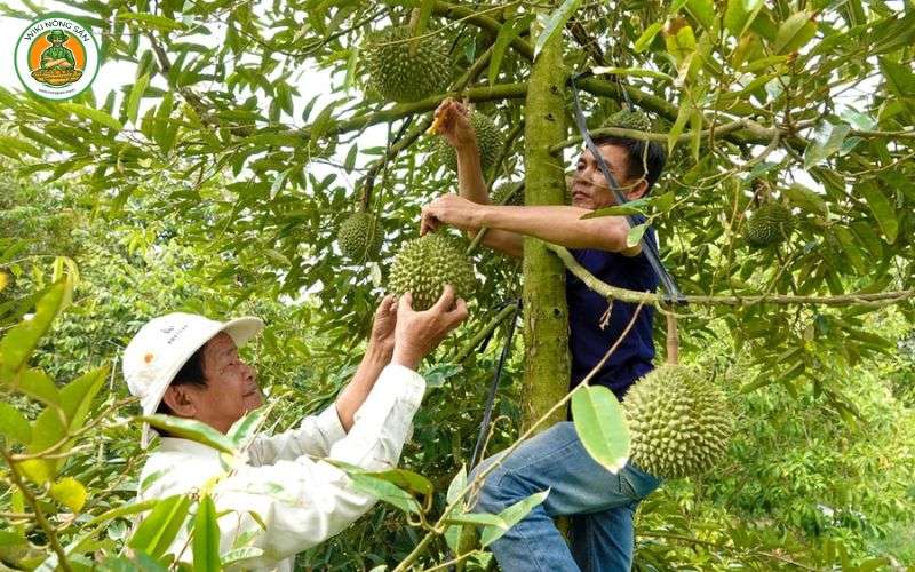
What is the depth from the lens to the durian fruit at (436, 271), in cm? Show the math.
Opposite edges: (388, 275), (475, 276)
Physical span across the view ≈ 16.9 cm
Span in the image = sqrt((475 - 388)^2 + (276 - 275)^2) = 87 px
Focal length ≈ 780 px
Distance from the camera = focal length * physical span / span in the image = 780 * 16.9 / 87 = 151.5 cm
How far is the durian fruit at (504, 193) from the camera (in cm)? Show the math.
Opposite edges: (491, 193), (524, 193)
Physical span across the view ≈ 8.4 cm
Span in the image = 524 - 491 = 33 px
Distance from the camera = focal length * physical span / span in the image = 780 * 8.4 / 33 = 198.5 cm
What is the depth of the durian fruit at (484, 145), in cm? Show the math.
Opposite edges: (449, 168), (496, 127)
Physical span across the view ≈ 15.7 cm
Span in the image = sqrt((496 - 449)^2 + (168 - 127)^2) = 62 px
Distance from the camera = focal length * physical span / span in the image = 780 * 15.7 / 62 = 197.5 cm
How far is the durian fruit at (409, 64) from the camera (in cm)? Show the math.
Opposite edges: (366, 64), (451, 64)
Physical span across the view ≈ 17.9 cm
Span in the image = 451 - 366 = 85 px
Distance from the camera = focal length * physical span / span in the image = 780 * 17.9 / 85 = 164.3 cm
